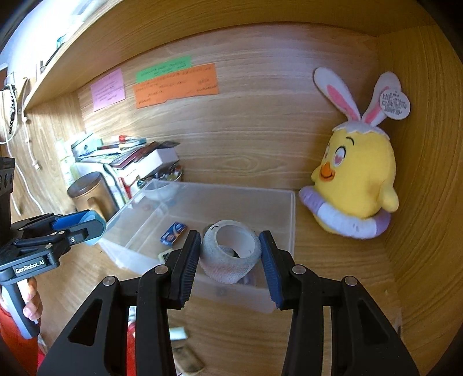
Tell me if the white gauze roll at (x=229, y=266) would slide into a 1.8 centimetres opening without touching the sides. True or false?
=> False
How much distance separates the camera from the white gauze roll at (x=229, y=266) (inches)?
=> 3.8 inches
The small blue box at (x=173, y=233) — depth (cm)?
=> 29.1 centimetres
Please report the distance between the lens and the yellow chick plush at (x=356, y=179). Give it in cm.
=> 18.4 centimetres
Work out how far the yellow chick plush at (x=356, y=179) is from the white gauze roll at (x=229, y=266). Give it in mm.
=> 192 millimetres
